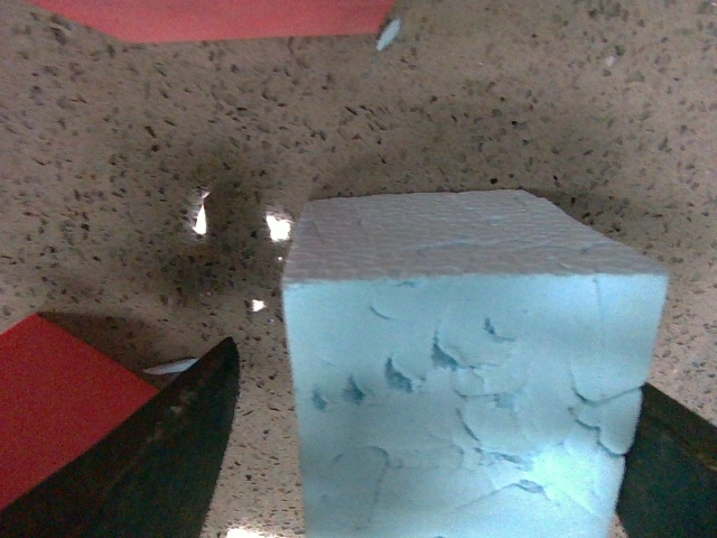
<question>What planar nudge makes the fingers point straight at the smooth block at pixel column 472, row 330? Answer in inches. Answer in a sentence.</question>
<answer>0.3 inches to the right and 1.0 inches up should do it.</answer>
